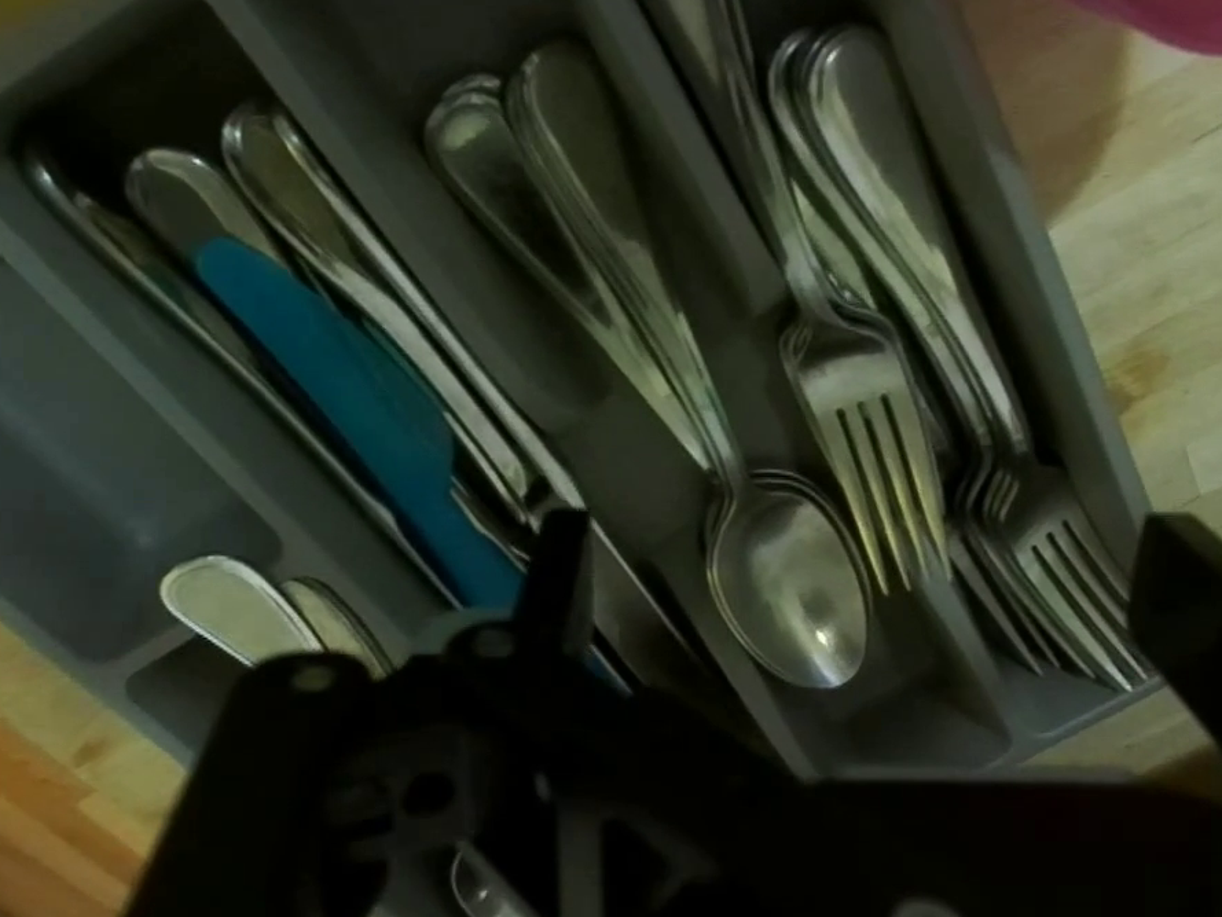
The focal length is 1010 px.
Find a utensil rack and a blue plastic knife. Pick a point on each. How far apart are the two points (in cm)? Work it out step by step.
Utensil rack: at (8, 400), depth ≈ 25.2 cm
Blue plastic knife: at (352, 393), depth ≈ 24.0 cm
Offset across the image ≈ 8.9 cm
Depth offset = 25.2 - 24.0 = 1.2 cm
Straight-line distance = √(offset across the image² + depth offset²) = √(8.9² + 1.2²) = 9.0 cm
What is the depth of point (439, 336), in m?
0.234
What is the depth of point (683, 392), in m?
0.267
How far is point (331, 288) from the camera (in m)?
0.234
